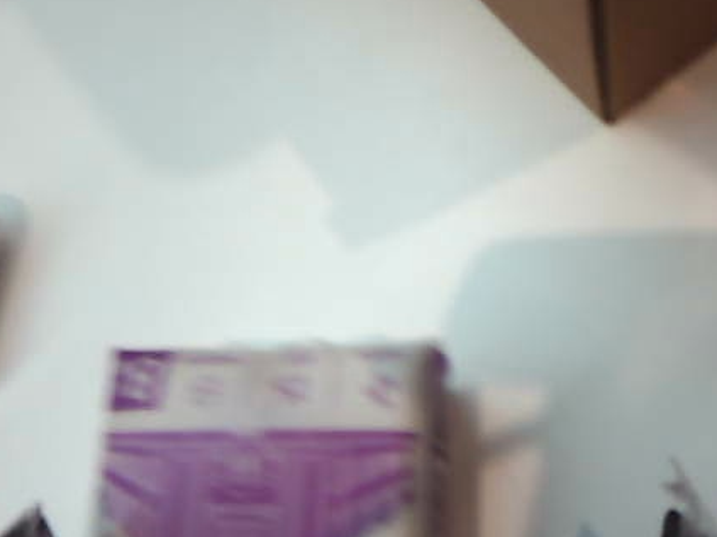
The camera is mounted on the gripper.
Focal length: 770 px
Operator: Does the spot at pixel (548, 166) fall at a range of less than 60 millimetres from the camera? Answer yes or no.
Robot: No.
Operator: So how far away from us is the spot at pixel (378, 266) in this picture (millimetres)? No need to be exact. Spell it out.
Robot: One hundred fifty-three millimetres.
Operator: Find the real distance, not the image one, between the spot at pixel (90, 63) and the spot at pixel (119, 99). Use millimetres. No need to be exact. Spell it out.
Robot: Sixteen millimetres.
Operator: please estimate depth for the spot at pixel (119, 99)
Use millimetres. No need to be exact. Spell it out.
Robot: One hundred ninety-two millimetres.
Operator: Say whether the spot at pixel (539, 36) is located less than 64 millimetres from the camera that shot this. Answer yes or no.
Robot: No.
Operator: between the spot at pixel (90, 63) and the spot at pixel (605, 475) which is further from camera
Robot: The spot at pixel (90, 63).
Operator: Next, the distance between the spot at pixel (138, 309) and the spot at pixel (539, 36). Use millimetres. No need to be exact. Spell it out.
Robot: One hundred one millimetres.
